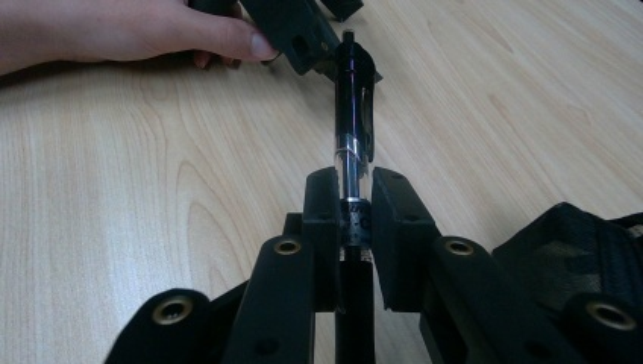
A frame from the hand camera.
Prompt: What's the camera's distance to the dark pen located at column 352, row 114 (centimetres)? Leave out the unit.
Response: 13.4

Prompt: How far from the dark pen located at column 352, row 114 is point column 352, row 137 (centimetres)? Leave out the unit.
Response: 1.4

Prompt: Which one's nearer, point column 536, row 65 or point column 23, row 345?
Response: point column 23, row 345

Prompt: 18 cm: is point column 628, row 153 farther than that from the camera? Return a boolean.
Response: true

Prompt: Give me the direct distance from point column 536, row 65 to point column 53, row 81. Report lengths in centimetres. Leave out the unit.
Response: 36.3

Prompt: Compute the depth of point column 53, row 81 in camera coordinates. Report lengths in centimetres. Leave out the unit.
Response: 21.7

